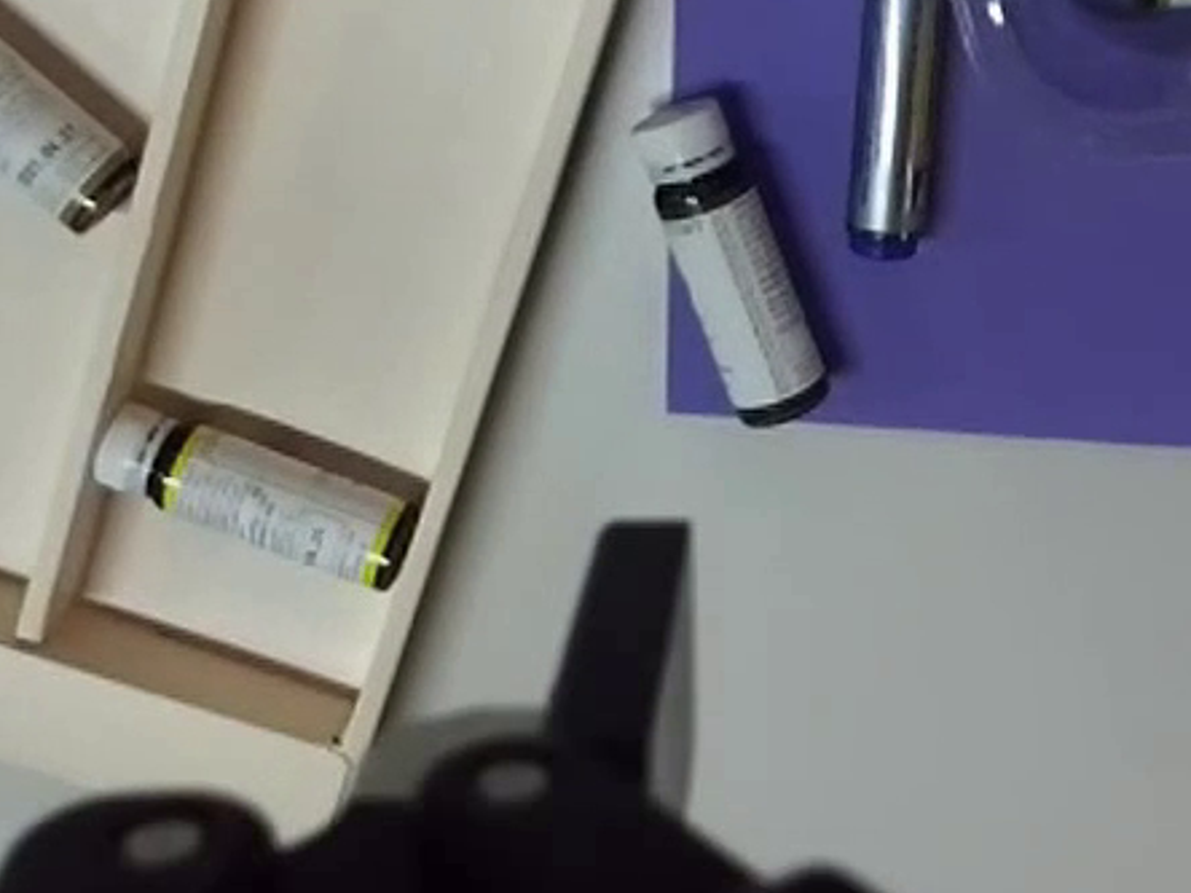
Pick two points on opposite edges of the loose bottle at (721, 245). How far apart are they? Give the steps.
Actual span ≈ 8.0 cm
Opposite edges: (667, 101), (787, 417)
Span in pixels = √((787 − 667)² + (417 − 101)²) = 338 px
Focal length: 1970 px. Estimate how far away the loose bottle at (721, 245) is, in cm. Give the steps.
Depth = focal length × actual span ÷ span in pixels = 1970 × 8.0 ÷ 338 = 46.6 cm
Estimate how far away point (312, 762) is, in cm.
51.9
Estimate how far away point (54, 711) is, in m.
0.513
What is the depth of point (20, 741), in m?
0.519
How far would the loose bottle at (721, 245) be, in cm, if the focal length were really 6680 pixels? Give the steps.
Depth = focal length × actual span ÷ span in pixels = 6680 × 8.0 ÷ 338 = 158.1 cm
